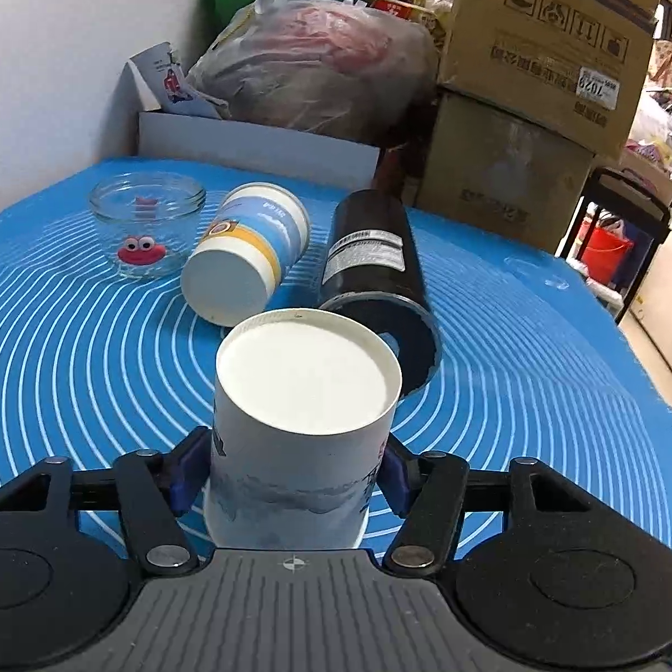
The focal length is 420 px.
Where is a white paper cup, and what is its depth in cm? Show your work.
Position in the image: (306, 382)
Edge pixels: (214, 423), (387, 437)
Size in the image = √((387 − 214)² + (437 − 423)²) = 174 px
Actual size ≈ 4.2 cm
Depth = focal length × actual size / size in the image = 420 × 4.2 / 174 = 10.1 cm
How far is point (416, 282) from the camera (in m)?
0.200
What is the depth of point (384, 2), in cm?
68.1
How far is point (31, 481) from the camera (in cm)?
7.6
